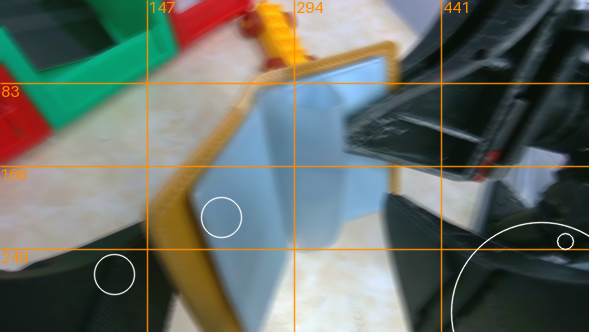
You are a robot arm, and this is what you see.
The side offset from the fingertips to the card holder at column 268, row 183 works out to 10 millimeters to the left.
